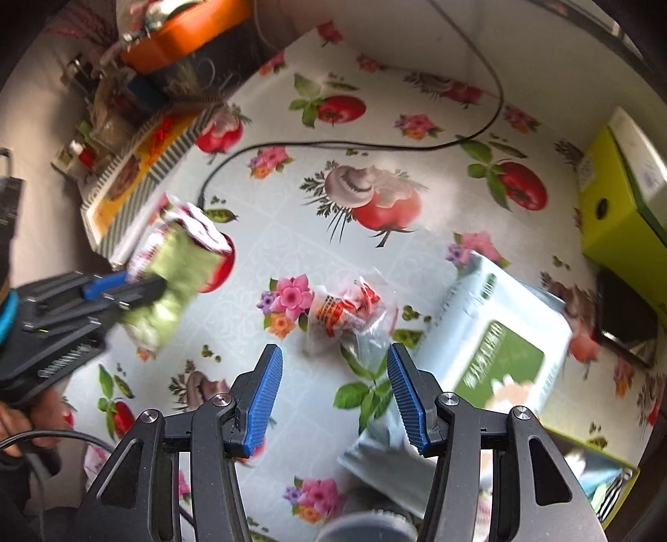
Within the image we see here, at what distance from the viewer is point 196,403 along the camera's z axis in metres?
0.204

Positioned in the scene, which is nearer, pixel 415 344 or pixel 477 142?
pixel 415 344

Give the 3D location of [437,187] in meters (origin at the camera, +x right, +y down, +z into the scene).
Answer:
(0.103, -0.094, 0.225)

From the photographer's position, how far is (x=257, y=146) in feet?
0.921

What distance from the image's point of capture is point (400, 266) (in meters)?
0.208

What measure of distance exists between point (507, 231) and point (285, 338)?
228mm

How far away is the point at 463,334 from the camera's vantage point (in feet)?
0.419

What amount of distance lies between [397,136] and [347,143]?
5.9 cm

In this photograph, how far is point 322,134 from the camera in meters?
0.272

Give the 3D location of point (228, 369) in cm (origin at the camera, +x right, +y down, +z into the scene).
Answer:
(-9.5, 7.8, 20.9)

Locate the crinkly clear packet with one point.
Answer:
(350, 311)

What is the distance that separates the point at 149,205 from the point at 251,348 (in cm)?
29.9

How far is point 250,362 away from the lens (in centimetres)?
20.7

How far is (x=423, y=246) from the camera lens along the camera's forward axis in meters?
0.210

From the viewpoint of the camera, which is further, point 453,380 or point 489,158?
point 489,158

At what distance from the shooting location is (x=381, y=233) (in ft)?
0.722

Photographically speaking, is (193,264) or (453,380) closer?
(453,380)

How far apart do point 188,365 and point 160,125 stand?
501 mm
